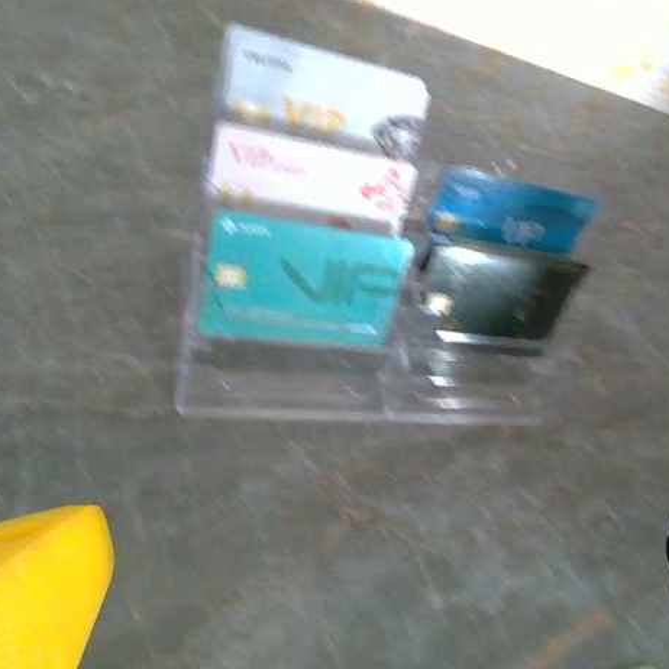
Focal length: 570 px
1. In tool terms, how much left/right and up/down until the tool tip points at the pale credit card at 287,86?
Left by 4.0cm; up by 5.8cm
2. From the camera, how far is the pale credit card at 287,86?
22.7cm
